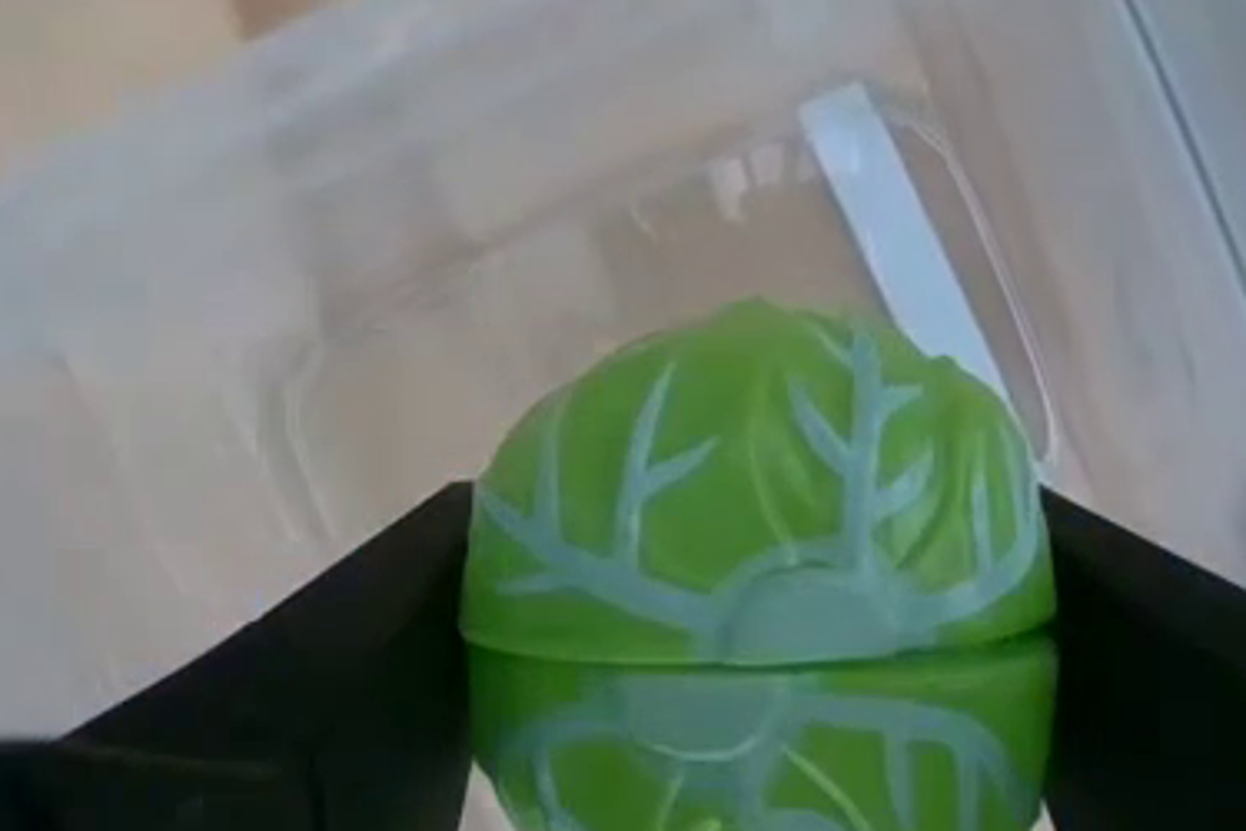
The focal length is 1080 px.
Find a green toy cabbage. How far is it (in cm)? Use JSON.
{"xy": [765, 593], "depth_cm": 7.5}
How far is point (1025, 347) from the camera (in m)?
0.18
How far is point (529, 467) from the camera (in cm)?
8.4
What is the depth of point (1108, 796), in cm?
8.0
